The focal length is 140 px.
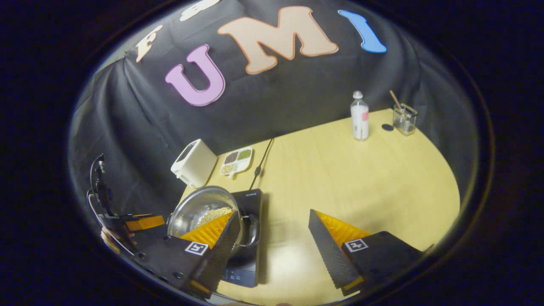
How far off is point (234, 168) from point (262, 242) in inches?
14.70

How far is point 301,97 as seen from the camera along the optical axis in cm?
49.0

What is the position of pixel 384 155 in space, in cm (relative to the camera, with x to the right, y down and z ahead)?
(36.5, -0.2, 33.2)

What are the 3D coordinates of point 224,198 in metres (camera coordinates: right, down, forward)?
(-0.122, 0.119, 0.312)

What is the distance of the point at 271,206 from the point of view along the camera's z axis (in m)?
0.381

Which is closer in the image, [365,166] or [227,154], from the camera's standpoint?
[365,166]

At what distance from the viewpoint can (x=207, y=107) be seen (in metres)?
0.526

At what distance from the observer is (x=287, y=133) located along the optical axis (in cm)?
63.4

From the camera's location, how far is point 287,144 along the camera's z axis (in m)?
0.587

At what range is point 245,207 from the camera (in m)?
0.345

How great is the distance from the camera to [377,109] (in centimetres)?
48.6

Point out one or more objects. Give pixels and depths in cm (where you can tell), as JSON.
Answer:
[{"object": "small bottle", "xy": [359, 117], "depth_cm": 35.5}, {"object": "glass holder", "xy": [405, 119]}, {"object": "pot", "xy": [208, 212], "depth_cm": 33.8}]

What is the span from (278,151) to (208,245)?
521 millimetres

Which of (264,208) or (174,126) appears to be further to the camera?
(174,126)

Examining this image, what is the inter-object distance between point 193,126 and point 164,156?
42.3 cm

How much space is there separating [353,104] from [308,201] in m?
0.368

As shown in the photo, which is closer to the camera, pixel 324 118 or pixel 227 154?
pixel 324 118

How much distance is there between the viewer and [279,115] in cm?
56.4
